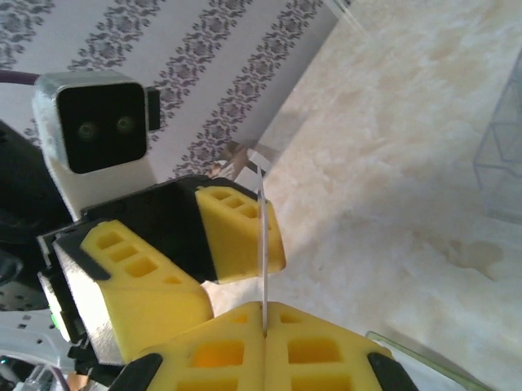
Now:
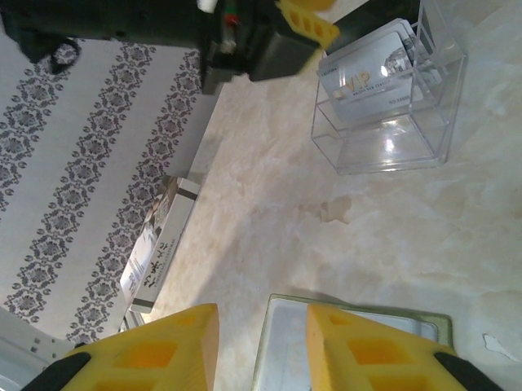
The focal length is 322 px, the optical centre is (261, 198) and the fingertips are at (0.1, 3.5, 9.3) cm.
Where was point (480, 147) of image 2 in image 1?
out of view
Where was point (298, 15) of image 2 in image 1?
out of view
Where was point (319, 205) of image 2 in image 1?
[447, 242]
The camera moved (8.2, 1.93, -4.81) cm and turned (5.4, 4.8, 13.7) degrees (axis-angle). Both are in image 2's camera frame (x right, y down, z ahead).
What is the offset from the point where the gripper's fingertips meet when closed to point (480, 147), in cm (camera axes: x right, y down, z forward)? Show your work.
Match in image 1: out of view, so can't triangulate
Estimated depth ≈ 21.0 cm
Right of the camera ≈ 14.5 cm
Down from the camera ≈ -3.4 cm
Offset = (right, down, depth) - fingertips = (14.5, -3.4, 21.0) - (0.1, 3.5, 9.3) = (14.4, -6.9, 11.7) cm
Between the fingers? no
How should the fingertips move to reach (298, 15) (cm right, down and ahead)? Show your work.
Match in image 1: out of view, so can't triangulate
Estimated depth ≈ 20.3 cm
Right of the camera ≈ 2.4 cm
Down from the camera ≈ -11.7 cm
Offset = (right, down, depth) - fingertips = (2.4, -11.7, 20.3) - (0.1, 3.5, 9.3) = (2.3, -15.2, 11.0) cm
Between the fingers? no
